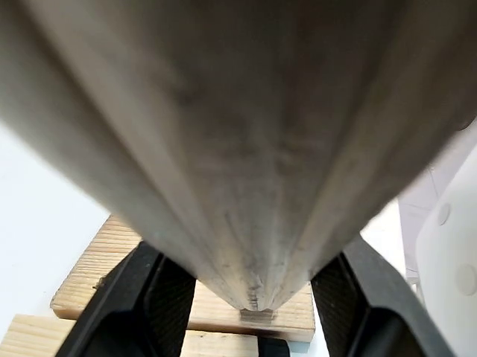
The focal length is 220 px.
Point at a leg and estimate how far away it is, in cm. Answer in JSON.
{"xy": [238, 134], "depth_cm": 3.8}
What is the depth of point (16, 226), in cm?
29.4
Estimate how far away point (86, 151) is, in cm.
4.2
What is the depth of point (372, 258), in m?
0.062
